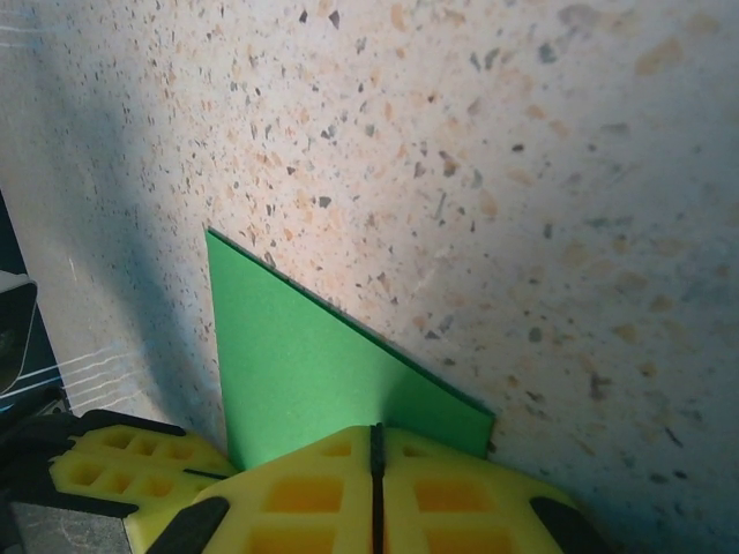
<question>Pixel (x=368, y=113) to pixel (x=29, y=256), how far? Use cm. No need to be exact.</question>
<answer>59 centimeters</answer>
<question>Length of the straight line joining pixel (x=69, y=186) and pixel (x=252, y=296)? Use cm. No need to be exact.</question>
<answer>20 centimeters</answer>
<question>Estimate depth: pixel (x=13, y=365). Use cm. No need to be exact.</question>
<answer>16 centimeters</answer>
